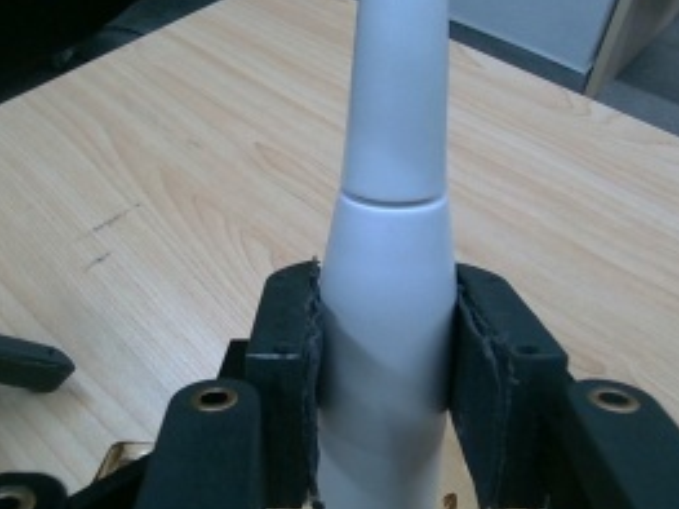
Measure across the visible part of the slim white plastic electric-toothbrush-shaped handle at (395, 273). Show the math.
Real size: about 2.1 cm
Opposite edges: (321, 273), (455, 274)
Size in pixels = sqrt((455 - 321)^2 + (274 - 273)^2) = 134 px
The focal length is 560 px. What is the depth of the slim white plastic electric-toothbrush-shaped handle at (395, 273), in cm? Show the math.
Distance = focal length * real size / size in pixels = 560 * 2.1 / 134 = 8.8 cm
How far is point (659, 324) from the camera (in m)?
0.264
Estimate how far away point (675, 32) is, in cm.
152.1
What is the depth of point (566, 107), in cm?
36.7
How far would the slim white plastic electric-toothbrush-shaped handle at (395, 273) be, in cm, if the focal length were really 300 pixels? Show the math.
Distance = focal length * real size / size in pixels = 300 * 2.1 / 134 = 4.7 cm
